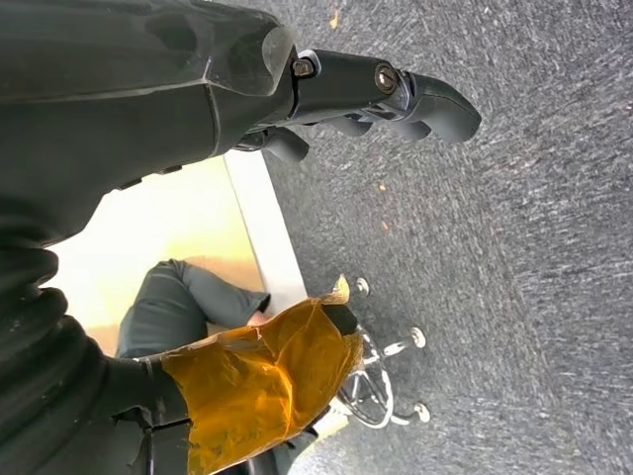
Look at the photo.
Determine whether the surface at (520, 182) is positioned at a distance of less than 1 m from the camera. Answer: yep
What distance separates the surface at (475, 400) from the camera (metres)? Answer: I'd say 0.721 m.
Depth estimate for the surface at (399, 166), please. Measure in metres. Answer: Approximately 0.739 m.
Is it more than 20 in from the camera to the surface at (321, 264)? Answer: yep
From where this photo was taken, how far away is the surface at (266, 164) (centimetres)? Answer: Approximately 118.5 cm.
